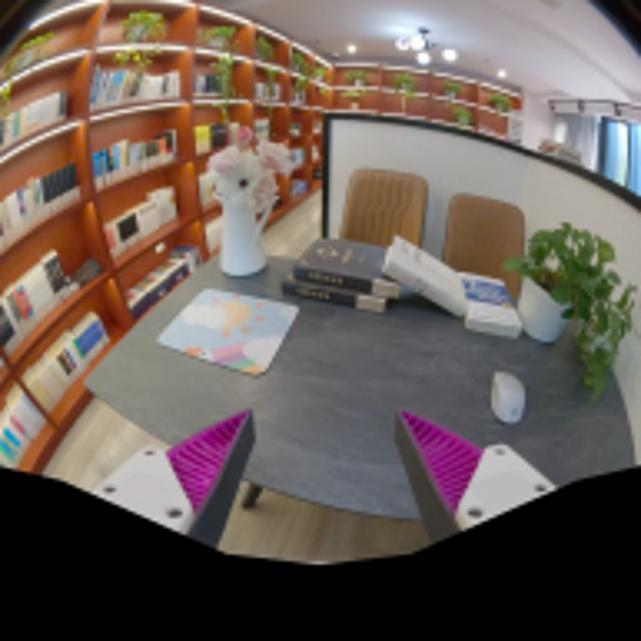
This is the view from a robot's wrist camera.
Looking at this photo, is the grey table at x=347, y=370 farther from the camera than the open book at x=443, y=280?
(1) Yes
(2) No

2

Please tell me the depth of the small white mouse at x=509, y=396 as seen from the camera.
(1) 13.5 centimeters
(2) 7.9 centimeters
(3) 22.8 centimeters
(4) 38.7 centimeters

4

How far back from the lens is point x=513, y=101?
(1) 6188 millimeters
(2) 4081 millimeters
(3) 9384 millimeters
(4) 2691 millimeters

4

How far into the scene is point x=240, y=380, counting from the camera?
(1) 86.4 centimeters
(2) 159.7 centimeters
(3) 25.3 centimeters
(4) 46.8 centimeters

4

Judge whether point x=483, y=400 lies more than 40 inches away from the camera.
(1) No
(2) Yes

1

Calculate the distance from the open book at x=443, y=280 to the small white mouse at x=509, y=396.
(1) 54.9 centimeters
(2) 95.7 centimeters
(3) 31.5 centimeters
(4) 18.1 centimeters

3

